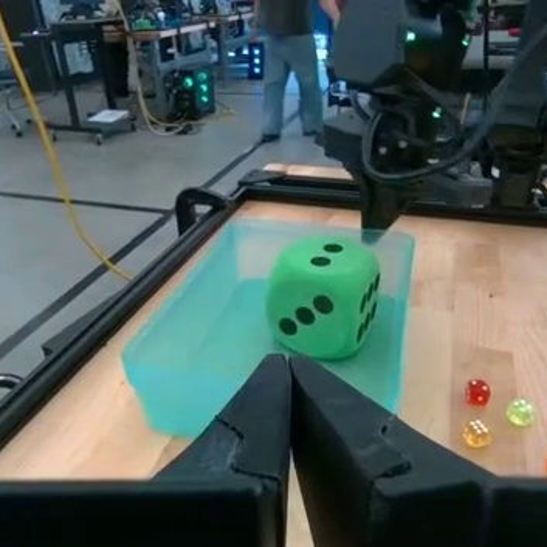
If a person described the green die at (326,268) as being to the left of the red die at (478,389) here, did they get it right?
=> yes
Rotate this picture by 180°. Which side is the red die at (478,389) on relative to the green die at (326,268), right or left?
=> left
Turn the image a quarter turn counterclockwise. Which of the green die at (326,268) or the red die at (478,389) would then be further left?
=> the green die
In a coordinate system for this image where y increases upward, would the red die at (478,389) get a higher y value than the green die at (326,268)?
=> no
